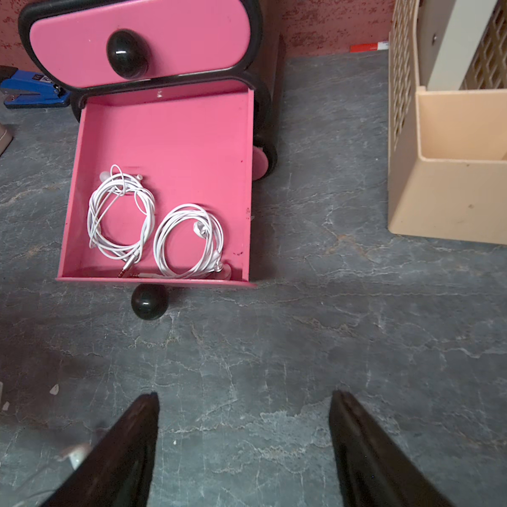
To grasp the drawer knob, the gripper must open about 3 cm.
The range from the camera to the drawer knob is 23 cm.
